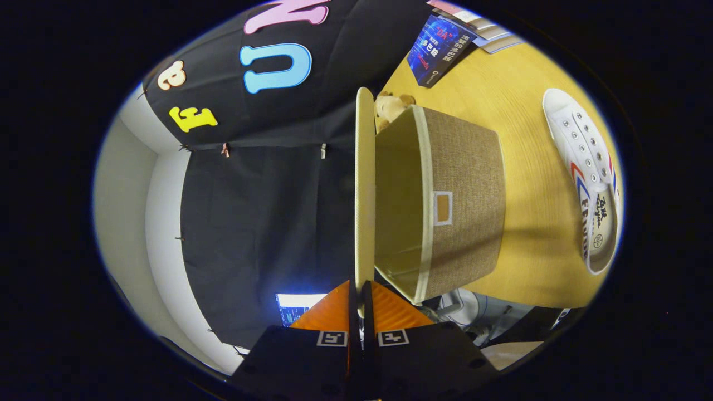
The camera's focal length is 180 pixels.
the depth at the surface at (423, 330)? No need to be exact. Answer: 6 centimeters
the depth at the surface at (247, 137)? No need to be exact. Answer: 103 centimeters
the depth at the surface at (348, 254)? No need to be exact. Answer: 114 centimeters
the depth at the surface at (311, 202)? No need to be exact. Answer: 115 centimeters
the depth at the surface at (226, 302)? No need to be exact. Answer: 95 centimeters
the depth at the surface at (449, 175)? No need to be exact. Answer: 17 centimeters
